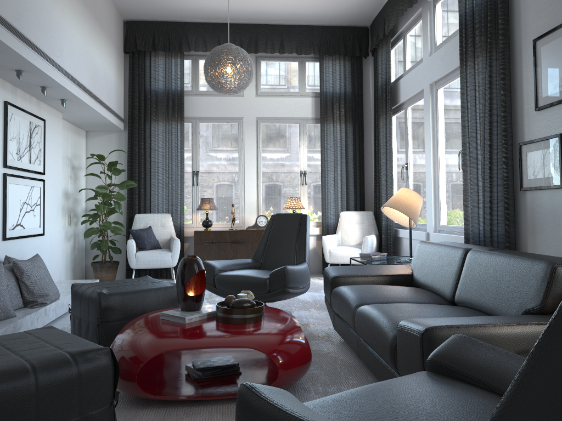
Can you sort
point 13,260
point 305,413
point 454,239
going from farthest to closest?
point 454,239 > point 13,260 > point 305,413

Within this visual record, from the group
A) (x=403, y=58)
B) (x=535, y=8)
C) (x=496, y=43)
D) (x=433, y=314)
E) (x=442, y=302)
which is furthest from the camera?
(x=403, y=58)

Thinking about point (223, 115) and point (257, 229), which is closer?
point (257, 229)

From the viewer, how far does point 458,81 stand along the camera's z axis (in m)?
4.35

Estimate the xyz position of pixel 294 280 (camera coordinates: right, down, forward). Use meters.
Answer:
(0.10, 0.65, 3.51)

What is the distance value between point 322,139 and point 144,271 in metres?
2.85

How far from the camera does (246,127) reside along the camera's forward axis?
6442 millimetres

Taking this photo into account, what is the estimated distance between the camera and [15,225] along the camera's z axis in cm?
393

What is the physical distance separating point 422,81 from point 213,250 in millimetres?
3046

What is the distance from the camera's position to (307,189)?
651cm

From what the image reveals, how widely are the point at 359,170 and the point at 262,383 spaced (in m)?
4.48

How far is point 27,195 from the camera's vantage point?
417 centimetres

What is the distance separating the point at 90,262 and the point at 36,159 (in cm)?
218

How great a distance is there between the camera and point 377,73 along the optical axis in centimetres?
620

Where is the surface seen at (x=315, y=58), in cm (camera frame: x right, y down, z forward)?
(47, -179, 657)

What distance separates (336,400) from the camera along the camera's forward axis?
1.22 meters

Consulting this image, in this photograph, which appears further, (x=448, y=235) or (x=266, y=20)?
(x=266, y=20)

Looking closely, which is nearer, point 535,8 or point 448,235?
point 535,8

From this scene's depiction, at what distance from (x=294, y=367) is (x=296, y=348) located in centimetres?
8

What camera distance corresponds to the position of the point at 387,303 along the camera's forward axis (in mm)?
2646

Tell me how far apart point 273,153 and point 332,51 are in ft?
5.14

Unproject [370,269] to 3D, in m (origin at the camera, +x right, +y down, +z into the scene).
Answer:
(0.63, 0.56, 3.42)

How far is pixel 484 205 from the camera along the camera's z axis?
3.53 metres
